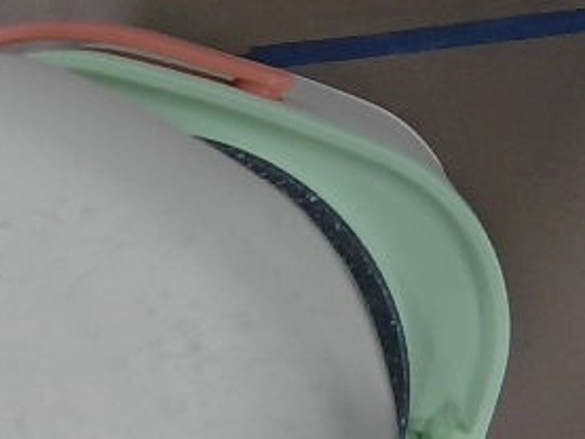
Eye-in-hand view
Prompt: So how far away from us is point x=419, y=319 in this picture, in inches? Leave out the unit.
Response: 10.6

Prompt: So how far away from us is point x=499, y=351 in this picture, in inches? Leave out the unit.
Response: 10.7

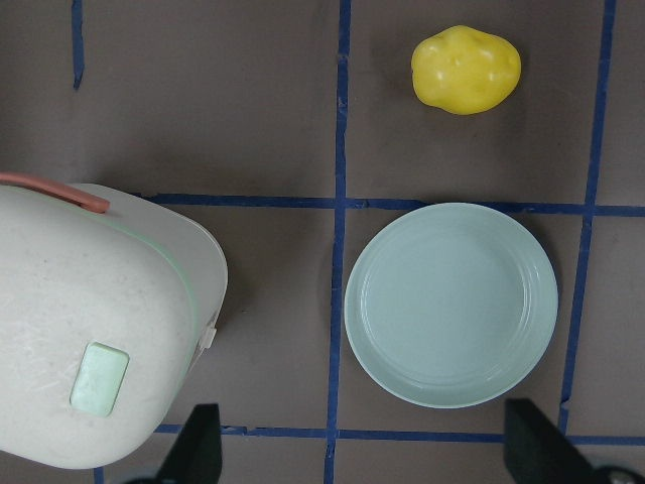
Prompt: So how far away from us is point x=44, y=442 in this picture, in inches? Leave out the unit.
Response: 11.4

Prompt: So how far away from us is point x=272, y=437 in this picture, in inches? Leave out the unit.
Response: 19.3

